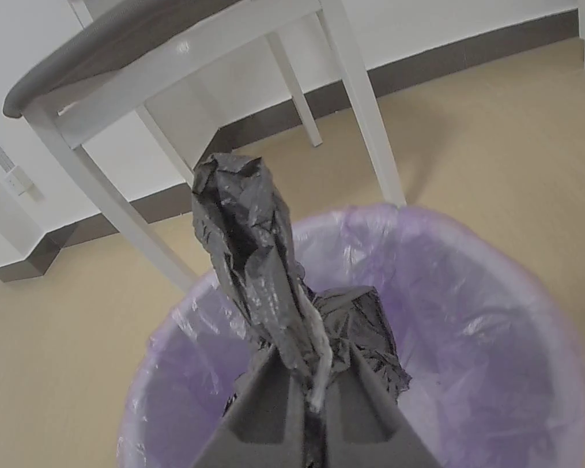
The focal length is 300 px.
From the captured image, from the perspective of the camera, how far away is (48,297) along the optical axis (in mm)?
842

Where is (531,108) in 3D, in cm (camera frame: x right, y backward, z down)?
(51.2, -48.3, -24.7)

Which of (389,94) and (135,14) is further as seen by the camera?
(389,94)

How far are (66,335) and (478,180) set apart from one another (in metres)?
0.987

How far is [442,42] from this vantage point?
0.650 metres

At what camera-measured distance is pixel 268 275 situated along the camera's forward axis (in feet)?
0.249

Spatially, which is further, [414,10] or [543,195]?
[414,10]

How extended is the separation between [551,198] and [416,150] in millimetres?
283

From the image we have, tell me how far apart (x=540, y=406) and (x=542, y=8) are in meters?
1.014

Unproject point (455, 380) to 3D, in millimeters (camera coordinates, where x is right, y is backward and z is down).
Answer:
(100, -169, 97)

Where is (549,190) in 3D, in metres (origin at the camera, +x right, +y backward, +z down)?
(0.399, -0.365, -0.051)

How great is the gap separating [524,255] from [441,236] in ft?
0.957

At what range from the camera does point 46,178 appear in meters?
0.793

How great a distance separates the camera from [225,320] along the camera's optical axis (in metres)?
0.204

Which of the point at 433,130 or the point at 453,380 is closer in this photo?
the point at 453,380

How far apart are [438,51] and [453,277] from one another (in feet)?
2.635

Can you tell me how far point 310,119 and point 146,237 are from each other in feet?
1.653

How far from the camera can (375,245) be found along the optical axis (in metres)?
0.181

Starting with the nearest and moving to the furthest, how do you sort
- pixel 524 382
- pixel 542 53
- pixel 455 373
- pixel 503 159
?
pixel 524 382
pixel 455 373
pixel 503 159
pixel 542 53

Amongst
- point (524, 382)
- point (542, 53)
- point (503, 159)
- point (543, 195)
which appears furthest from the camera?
point (542, 53)

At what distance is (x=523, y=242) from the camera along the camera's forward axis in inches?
13.58

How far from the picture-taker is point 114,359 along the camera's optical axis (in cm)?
54.0

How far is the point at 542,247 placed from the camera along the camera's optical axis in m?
0.326
